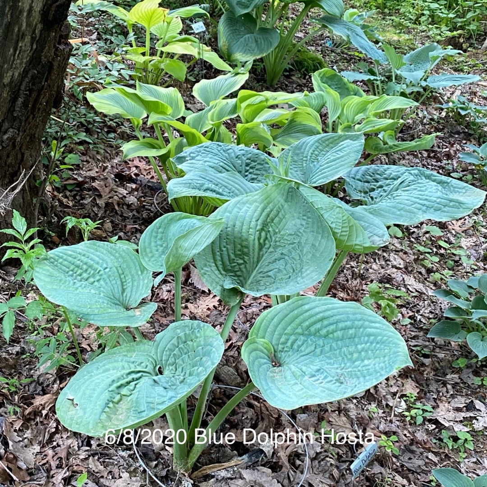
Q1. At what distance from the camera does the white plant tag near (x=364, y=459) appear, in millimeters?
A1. The camera is 1200 millimeters from the white plant tag near (x=364, y=459).

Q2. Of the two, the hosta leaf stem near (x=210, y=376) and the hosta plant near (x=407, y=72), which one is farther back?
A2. The hosta plant is further away.

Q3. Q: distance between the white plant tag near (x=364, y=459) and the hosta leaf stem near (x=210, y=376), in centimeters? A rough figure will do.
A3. It's about 34 centimeters.

